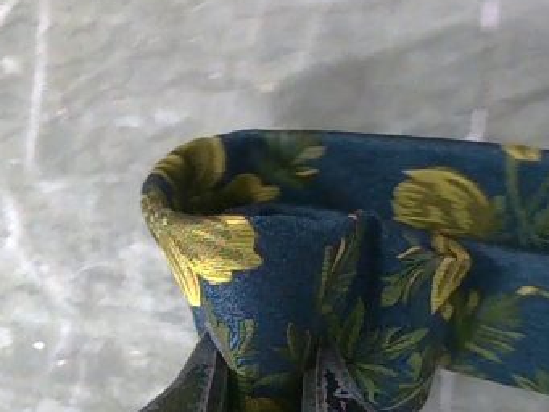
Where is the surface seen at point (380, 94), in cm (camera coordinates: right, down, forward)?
(2.4, -2.5, 16.0)

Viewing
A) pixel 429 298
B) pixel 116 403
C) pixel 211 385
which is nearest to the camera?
pixel 211 385

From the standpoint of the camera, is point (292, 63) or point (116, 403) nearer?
point (292, 63)

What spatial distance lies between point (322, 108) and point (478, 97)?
0.04m

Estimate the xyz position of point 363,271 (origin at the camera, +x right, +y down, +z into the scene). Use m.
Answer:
(0.017, 0.013, 0.134)

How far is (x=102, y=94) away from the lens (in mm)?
204

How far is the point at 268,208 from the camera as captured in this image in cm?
15.7

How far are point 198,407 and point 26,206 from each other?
0.16 m

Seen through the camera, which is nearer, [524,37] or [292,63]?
[524,37]

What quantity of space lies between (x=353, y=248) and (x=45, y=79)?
5.08 inches

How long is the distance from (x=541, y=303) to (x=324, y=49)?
0.08 m

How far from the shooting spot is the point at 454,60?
0.15 meters

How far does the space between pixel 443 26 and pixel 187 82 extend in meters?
0.07

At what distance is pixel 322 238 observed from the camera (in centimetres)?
11.6

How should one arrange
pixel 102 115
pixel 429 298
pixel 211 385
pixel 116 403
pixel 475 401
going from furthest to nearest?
pixel 116 403
pixel 102 115
pixel 475 401
pixel 429 298
pixel 211 385

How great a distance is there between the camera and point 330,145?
153mm

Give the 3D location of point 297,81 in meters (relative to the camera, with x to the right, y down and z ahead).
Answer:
(0.006, -0.030, 0.171)

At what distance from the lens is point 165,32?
0.614ft

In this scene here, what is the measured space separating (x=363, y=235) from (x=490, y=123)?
0.04m

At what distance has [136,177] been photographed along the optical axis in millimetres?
206

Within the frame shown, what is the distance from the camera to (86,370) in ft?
0.80

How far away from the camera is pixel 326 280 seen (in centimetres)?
11.9
